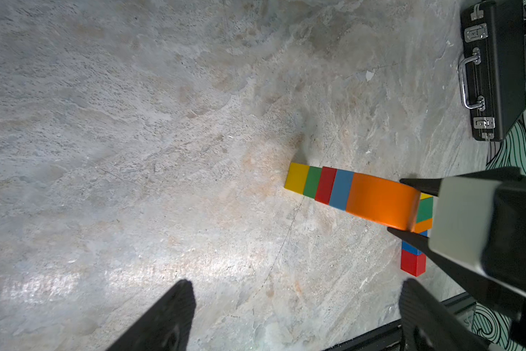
**What's the camera's distance to the black case seen at 493,68? Report lengths in cm.**
53.5

**What is the longest dimension of the orange round-topped brick seen at 381,201? Report lengths in cm.**
5.2

**What's the depth to the orange round-topped brick seen at 381,201? Report lengths in cm.**
18.7

